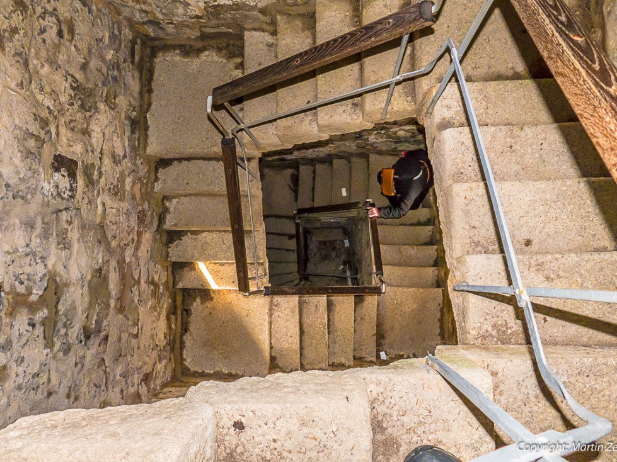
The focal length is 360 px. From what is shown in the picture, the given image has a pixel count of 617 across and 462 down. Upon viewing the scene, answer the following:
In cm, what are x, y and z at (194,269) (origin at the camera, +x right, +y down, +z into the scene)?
(-99, 34, 312)

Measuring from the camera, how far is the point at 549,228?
5.25 ft

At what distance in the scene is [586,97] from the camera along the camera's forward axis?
35.2 inches

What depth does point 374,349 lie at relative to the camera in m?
3.87

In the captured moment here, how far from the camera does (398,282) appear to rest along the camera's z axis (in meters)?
4.04

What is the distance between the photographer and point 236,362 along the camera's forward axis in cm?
318

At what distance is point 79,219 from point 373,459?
1.89 meters

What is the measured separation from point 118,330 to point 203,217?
103 centimetres

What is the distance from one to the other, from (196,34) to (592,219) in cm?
280

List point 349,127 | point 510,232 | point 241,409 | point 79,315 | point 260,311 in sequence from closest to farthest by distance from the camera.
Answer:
1. point 241,409
2. point 510,232
3. point 79,315
4. point 349,127
5. point 260,311

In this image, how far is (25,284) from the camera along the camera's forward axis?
5.26ft

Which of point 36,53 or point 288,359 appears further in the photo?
point 288,359

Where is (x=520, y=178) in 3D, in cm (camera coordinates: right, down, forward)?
(101, -25, 172)

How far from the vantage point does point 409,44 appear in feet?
7.03

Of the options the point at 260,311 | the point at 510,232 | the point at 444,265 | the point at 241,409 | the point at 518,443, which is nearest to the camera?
the point at 518,443

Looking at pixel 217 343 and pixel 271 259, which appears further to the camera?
pixel 271 259

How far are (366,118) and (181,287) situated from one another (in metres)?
2.11

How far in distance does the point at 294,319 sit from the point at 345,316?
0.67 metres

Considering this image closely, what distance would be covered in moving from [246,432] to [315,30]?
8.28ft

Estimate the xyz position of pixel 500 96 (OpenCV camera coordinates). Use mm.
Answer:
(968, -677, 1821)

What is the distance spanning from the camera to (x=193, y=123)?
9.20ft

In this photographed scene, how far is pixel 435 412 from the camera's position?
1.32m

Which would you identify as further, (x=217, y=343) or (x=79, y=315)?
(x=217, y=343)
